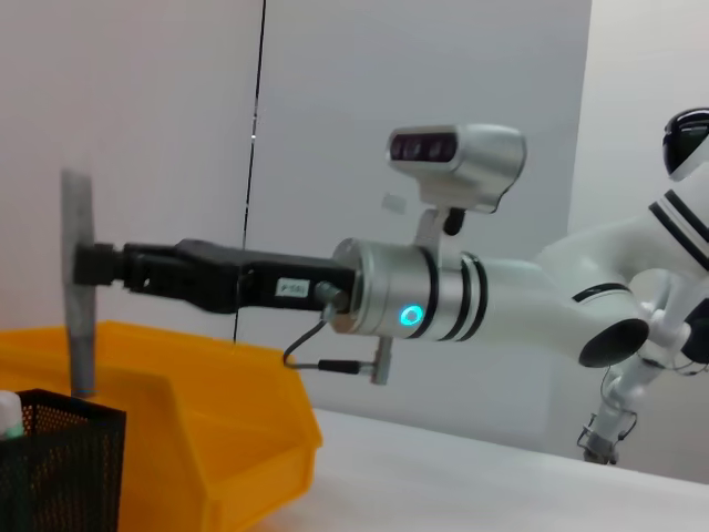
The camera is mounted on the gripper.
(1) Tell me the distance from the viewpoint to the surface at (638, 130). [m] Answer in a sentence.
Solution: The surface at (638, 130) lies at roughly 2.10m from the camera.
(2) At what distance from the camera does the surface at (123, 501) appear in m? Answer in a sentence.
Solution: The camera sees the surface at (123, 501) at a depth of 0.41m.
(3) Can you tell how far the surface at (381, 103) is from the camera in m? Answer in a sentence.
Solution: In camera coordinates, the surface at (381, 103) has a depth of 0.82m.
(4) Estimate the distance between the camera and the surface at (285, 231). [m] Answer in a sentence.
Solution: The surface at (285, 231) has a depth from the camera of 0.86m.
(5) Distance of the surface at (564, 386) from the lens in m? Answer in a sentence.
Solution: The camera is separated from the surface at (564, 386) by 2.14m.
